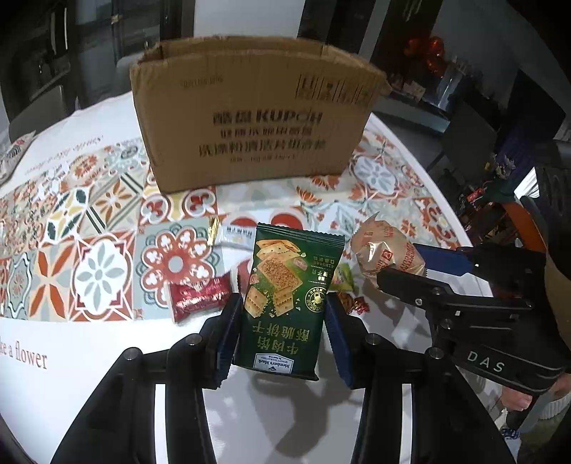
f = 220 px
> Judge whether the surface at (328, 246) lies more than 10 inches away from the camera.
no
> Give the depth of the surface at (269, 75) relative to the camera. Report lengths in inches. Leave out the unit.
5.4
> What's the as-the-crow-flies distance from the surface at (203, 314) to the surface at (234, 306) in inches? Leave out the unit.
3.2
> By what amount is the surface at (337, 207) deeper than the surface at (375, 267) in inches? Leave out the unit.
4.4
> Determine whether the surface at (203, 314) is positioned at a distance of less than 5 inches from the camera.
no
> what depth is the surface at (115, 265) at
Report lengths in inches. Leave out the unit.
6.8
